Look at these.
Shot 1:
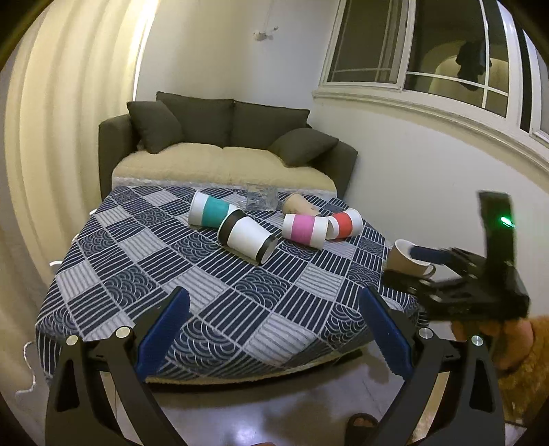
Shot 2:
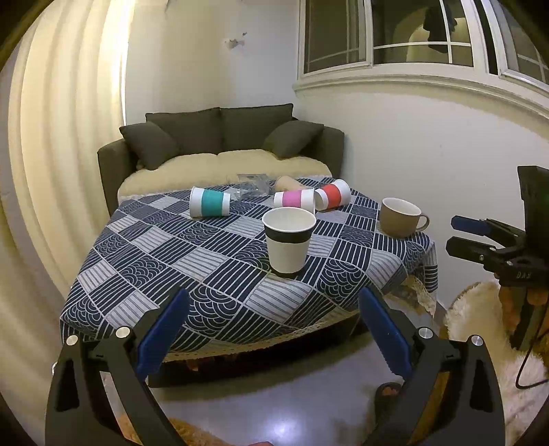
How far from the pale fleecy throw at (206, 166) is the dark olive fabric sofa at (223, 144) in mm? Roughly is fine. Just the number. 460
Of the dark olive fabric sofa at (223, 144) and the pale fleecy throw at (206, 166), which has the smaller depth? pale fleecy throw
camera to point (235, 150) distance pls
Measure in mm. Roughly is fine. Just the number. 1399
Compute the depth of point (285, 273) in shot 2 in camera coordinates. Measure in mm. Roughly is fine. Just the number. 318
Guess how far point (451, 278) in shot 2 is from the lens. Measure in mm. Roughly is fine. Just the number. 606
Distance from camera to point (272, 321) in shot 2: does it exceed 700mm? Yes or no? no
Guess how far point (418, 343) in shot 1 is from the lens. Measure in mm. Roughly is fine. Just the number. 61
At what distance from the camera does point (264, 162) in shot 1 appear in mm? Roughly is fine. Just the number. 1072
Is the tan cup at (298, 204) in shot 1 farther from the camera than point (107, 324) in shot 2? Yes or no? yes
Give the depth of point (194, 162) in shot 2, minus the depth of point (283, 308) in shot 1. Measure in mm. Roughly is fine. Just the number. 768
